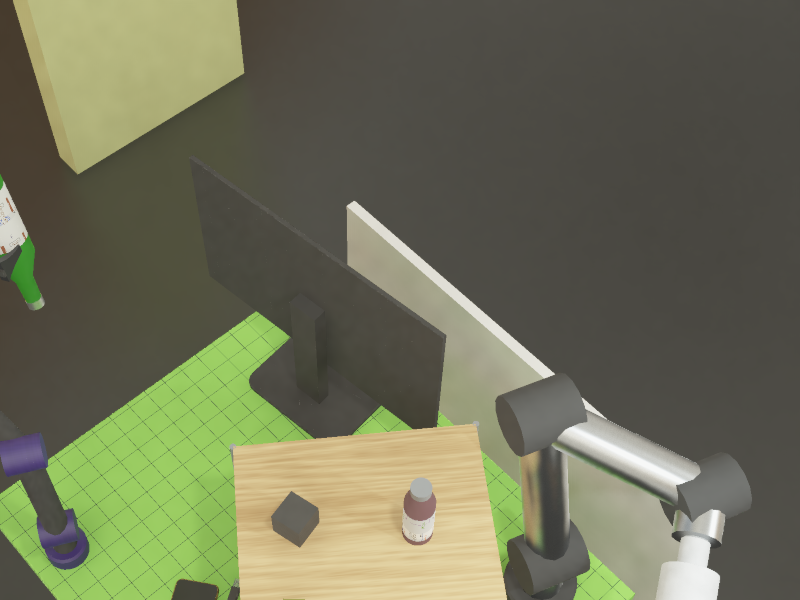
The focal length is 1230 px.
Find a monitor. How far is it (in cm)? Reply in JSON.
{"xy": [318, 320], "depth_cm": 200.9}
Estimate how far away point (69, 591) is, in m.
2.018
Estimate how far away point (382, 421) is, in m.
2.213
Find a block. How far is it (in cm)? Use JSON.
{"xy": [295, 519], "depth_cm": 173.2}
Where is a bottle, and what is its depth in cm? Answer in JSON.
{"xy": [419, 512], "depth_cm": 168.0}
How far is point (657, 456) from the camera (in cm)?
174.2
